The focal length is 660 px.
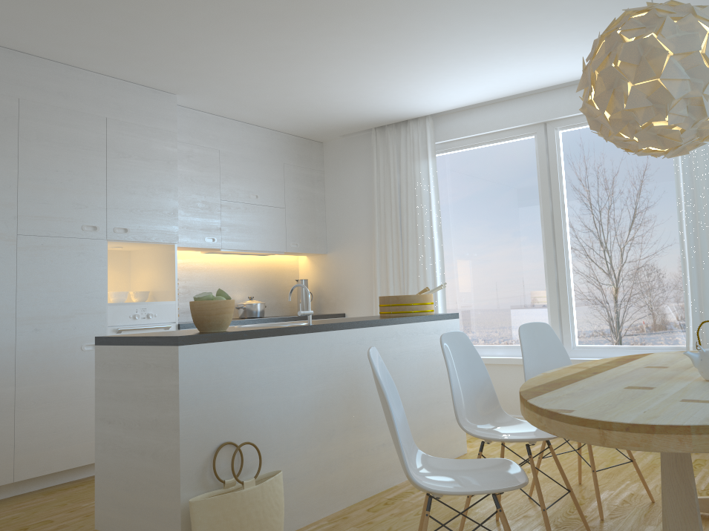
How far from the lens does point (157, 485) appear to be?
274 cm

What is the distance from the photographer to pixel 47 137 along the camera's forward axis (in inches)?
164

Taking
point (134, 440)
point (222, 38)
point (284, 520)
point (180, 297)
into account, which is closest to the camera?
point (134, 440)

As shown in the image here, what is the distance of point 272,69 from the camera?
14.9 feet

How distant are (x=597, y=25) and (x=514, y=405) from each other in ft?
9.85

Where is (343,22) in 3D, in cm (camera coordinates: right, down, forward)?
(-7, -144, 382)

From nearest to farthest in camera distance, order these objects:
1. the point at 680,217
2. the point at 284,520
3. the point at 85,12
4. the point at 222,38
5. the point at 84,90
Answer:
the point at 284,520
the point at 85,12
the point at 222,38
the point at 84,90
the point at 680,217

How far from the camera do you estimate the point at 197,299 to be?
297 centimetres

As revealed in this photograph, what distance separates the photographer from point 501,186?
18.5 feet

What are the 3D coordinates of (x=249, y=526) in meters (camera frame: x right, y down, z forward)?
(-0.43, 1.06, 2.73)

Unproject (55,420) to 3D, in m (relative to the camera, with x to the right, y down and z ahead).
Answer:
(-1.84, 0.95, 4.12)

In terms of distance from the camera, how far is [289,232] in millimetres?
6232

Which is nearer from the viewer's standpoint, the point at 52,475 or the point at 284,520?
the point at 284,520

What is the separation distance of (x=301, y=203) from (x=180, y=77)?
6.71ft

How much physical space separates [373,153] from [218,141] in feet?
4.91

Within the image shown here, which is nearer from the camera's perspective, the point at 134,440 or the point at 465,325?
the point at 134,440

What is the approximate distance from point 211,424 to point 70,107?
2607 millimetres

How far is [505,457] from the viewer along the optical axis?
4388mm

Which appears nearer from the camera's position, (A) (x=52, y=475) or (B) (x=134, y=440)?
(B) (x=134, y=440)

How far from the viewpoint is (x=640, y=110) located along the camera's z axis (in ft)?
8.10

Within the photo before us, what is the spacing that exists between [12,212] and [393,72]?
2.69m

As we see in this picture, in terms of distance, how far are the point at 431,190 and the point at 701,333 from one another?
7.96 feet

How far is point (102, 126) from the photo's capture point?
176 inches
